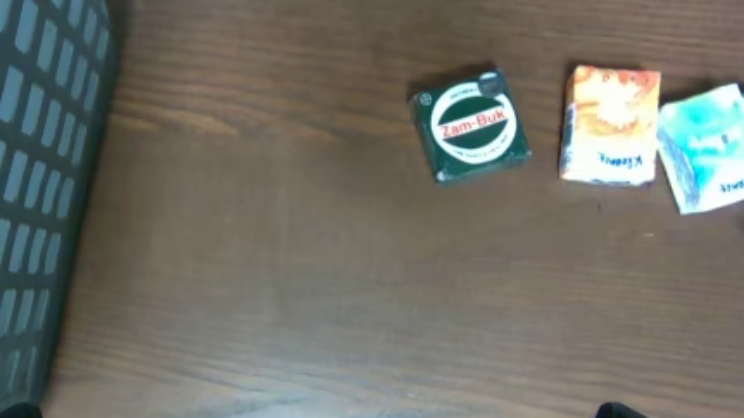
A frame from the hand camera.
- How wide do my fingers need to spread to hold the packet at (608, 151)? (in centimeters) Tell me briefly.
- Maybe 5.6 centimetres.
- I'd like the distance from the camera to the packet at (608, 151). (in centimeters) Tell me briefly.
- 36.2 centimetres from the camera.
